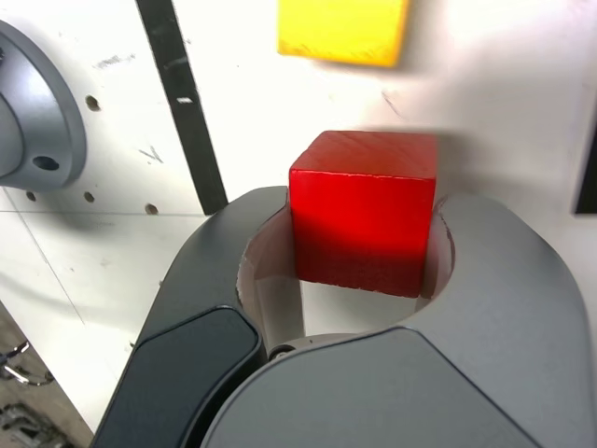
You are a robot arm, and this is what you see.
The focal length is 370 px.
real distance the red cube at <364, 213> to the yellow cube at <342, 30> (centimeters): 5.9
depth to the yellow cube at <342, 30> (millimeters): 113
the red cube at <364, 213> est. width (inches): 1.6
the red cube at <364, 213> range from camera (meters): 0.103
